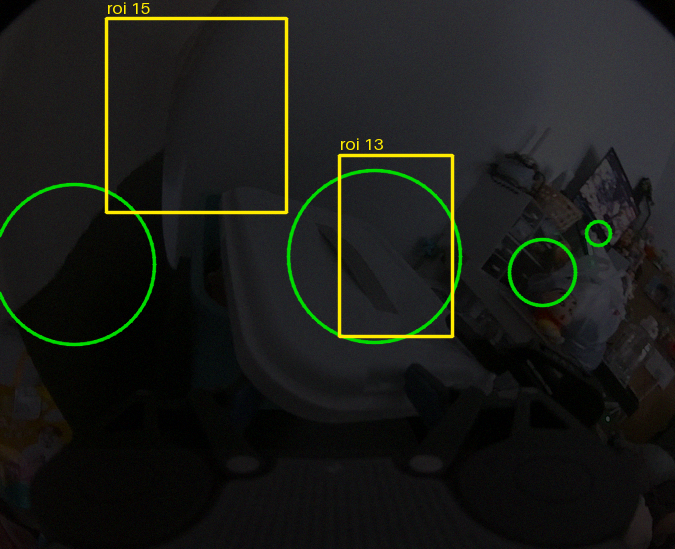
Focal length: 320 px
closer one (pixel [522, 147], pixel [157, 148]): Pixel [157, 148].
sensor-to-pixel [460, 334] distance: 21 cm.
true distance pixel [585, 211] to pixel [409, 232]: 57 cm.
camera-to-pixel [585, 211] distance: 66 cm.
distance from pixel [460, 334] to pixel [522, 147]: 64 cm.
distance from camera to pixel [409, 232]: 66 cm.
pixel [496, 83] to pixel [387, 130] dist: 29 cm.
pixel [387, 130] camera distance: 51 cm.
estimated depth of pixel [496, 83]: 47 cm.
